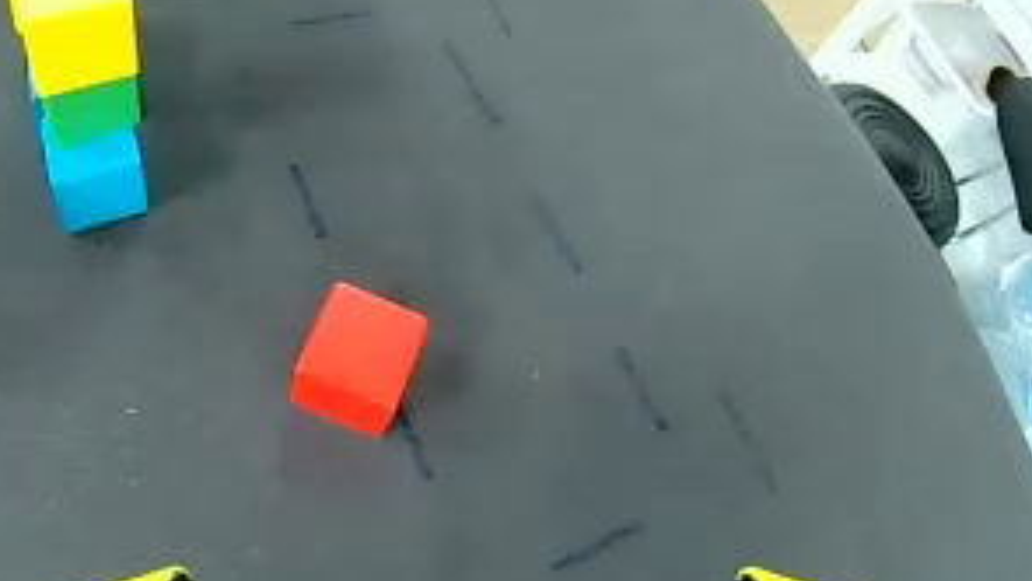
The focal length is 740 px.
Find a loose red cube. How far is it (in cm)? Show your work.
Location: (358, 358)
Edges: (305, 338), (412, 381)
Span in the image = √((412 − 305)² + (381 − 338)²) = 115 px
True span ≈ 3.2 cm
Distance from the camera = focal length × true span ÷ span in the image = 740 × 3.2 ÷ 115 = 20.6 cm
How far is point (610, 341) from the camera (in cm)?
26.2
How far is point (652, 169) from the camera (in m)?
0.30
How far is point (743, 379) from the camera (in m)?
0.27
